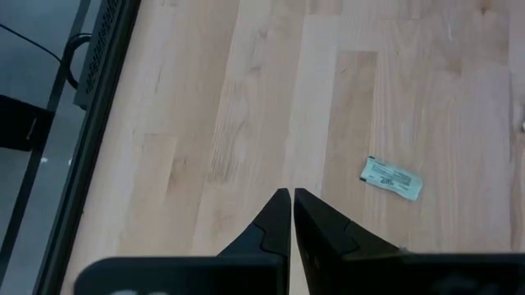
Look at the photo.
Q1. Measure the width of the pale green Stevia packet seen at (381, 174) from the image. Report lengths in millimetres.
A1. Roughly 26 millimetres.

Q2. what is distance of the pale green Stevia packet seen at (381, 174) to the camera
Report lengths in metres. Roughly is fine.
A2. The depth is 0.29 metres.

